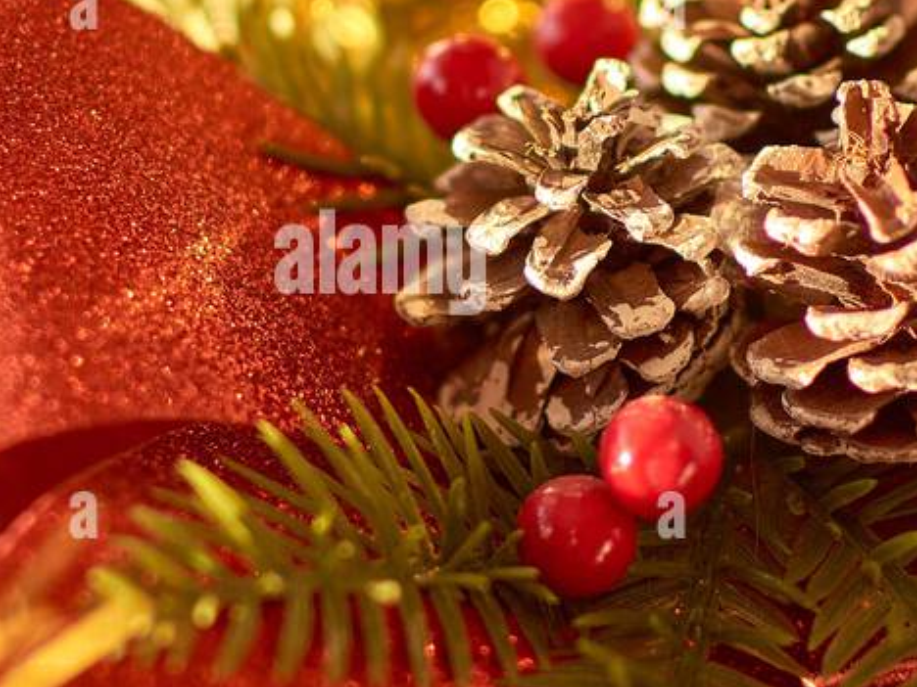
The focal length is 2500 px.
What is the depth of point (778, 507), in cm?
21.0
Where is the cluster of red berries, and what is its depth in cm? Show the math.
Position in the image: (496, 69)
Opposite edges: (416, 102), (627, 10)
Apparent size = sqrt((627 - 416)**2 + (102 - 10)**2) = 230 px
Real size ~ 2.2 cm
Distance = focal length * real size / apparent size = 2500 * 2.2 / 230 = 23.9 cm
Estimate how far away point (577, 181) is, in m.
0.20
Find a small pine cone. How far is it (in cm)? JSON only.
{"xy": [908, 284], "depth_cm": 19.8}
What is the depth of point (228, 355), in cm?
20.5
